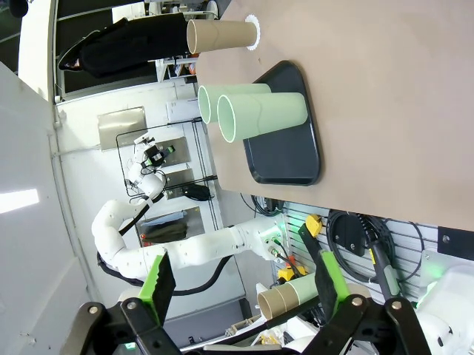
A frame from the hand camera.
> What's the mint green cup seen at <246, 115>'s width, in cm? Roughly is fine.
7 cm
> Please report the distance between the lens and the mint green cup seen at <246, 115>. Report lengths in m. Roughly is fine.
0.44 m
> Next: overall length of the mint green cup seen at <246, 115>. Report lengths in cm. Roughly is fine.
17 cm
